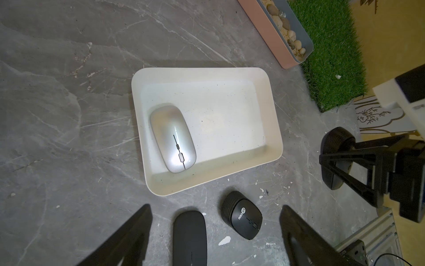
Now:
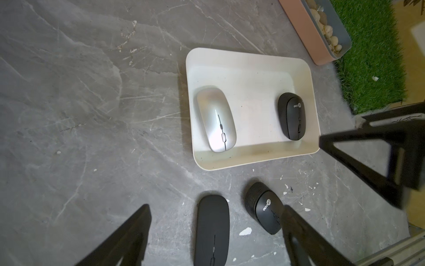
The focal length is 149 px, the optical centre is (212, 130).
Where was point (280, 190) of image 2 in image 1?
[256, 195]
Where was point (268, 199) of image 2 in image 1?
[243, 208]
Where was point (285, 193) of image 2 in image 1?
[261, 196]
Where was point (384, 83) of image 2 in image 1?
[347, 80]
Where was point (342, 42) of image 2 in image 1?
[305, 46]
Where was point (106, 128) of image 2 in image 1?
[67, 160]
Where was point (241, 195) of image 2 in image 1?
[218, 206]
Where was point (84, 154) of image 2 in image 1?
[44, 192]
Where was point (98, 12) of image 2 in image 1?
[47, 37]
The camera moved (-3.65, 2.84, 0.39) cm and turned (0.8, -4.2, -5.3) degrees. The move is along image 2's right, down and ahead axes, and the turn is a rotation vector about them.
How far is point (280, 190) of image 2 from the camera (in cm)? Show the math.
Same point in image 1: (256, 195)
Lens distortion: small
With the camera's turn undone = (256, 195) rotated by (-0.8, 4.2, 5.3) degrees = (262, 203)
Parallax in x = 262 - 280 = -18 px
Pixels from centre = 262 - 212 = 50 px
Depth = (focal length · move right - pixels from centre · move ahead) / parallax = (149 · (-3.65) - 50 · 0.39) / (-18) = (-543.85 - 19.5) / (-18) = -563.35 / (-18) = 31.3 cm
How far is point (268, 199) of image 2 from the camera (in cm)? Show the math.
Same point in image 1: (243, 208)
Lens distortion: small, but non-square pixels can throw off triangulation
Estimated depth ≈ 26.6 cm
